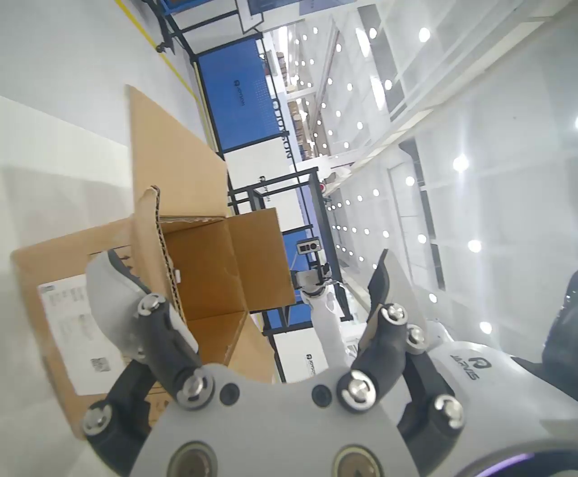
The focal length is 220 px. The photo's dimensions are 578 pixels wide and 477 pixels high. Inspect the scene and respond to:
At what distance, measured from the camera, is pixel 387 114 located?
438.5 centimetres

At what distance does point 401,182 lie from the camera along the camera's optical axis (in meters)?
4.84

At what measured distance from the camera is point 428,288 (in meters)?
4.76

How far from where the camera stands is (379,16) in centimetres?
358.2

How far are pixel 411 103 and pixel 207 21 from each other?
3.63m

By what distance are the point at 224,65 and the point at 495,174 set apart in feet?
15.11

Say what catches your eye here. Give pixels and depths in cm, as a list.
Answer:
- box [212,271]: 47.6 cm

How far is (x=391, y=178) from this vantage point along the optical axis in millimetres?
5047

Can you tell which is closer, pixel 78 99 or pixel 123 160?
pixel 123 160

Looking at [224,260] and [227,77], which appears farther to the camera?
[227,77]

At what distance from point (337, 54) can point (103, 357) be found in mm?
6070

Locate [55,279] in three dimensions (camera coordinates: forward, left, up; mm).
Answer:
(196, 214, -36)

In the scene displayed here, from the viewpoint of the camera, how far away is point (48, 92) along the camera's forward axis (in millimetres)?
839

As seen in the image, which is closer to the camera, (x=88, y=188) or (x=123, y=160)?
(x=88, y=188)

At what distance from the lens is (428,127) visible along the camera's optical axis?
13.416 ft

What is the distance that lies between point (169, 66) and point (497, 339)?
6.80 meters

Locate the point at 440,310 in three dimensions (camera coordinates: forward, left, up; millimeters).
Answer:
(4599, -3624, -1489)

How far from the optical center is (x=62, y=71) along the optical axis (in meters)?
0.92
